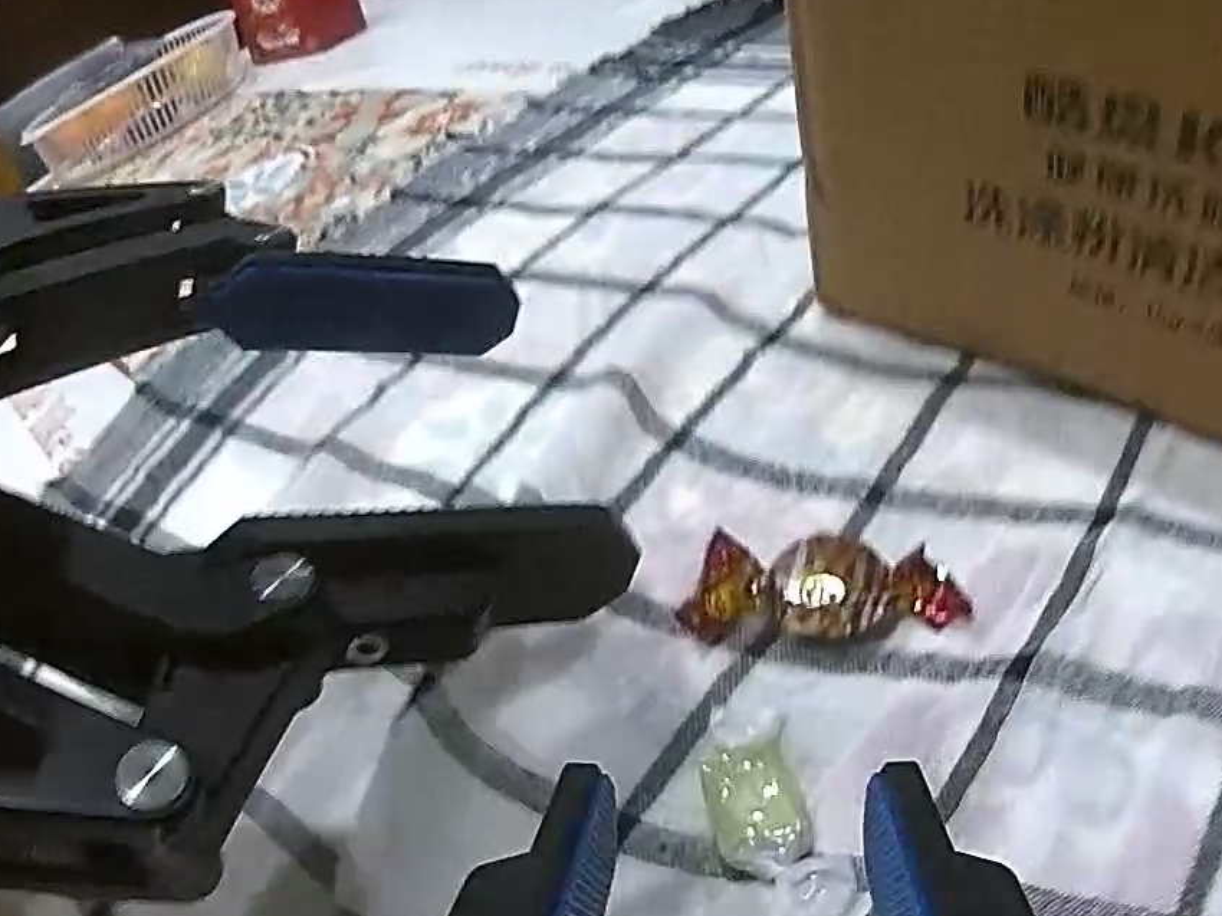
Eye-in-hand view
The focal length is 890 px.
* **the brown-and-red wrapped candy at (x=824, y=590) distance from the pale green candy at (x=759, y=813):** 51 millimeters
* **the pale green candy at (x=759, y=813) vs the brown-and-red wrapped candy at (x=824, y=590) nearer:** the pale green candy
